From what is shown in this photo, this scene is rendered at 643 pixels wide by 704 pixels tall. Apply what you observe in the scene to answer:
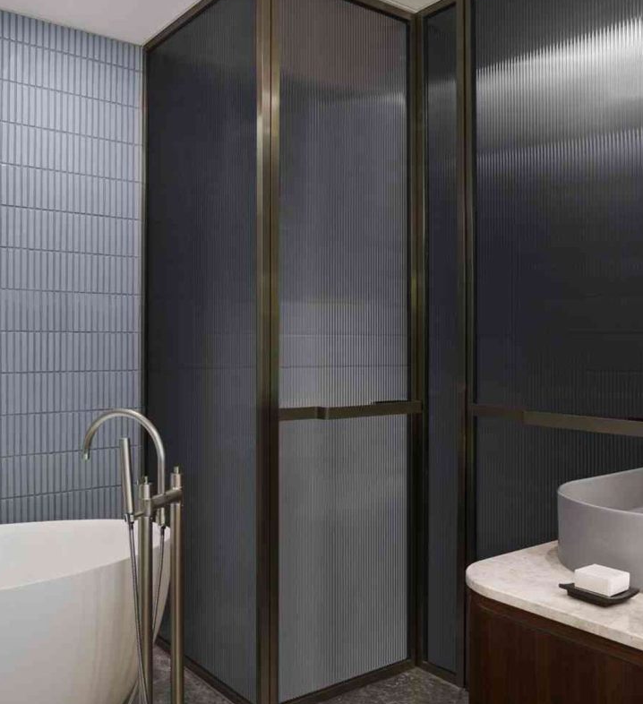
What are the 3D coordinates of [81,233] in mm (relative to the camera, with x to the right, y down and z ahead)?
(-980, -486, 3121)

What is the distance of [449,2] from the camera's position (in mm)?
2771

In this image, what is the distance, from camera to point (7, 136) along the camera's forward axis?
2.95 m

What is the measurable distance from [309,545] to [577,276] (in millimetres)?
1291

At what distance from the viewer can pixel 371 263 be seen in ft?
9.23

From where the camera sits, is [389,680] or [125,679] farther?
[389,680]

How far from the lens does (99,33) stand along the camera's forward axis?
125 inches

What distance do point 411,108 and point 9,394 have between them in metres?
1.91

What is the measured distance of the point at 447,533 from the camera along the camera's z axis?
2.80m

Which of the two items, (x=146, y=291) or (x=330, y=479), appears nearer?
(x=330, y=479)

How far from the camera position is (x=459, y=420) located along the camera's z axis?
107 inches

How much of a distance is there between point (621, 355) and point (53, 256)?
7.10ft

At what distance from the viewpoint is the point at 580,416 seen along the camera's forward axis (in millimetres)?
2284

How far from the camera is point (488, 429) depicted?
103 inches

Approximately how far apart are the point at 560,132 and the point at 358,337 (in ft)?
3.21

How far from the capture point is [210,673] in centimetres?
284

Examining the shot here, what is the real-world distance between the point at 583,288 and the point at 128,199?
76.9 inches

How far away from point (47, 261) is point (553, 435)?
2034mm

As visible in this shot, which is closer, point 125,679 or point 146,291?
point 125,679

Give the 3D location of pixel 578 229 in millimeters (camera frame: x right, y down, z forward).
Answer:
(792, -376, 2309)

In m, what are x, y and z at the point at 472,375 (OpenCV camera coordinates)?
(0.53, 0.08, 2.67)
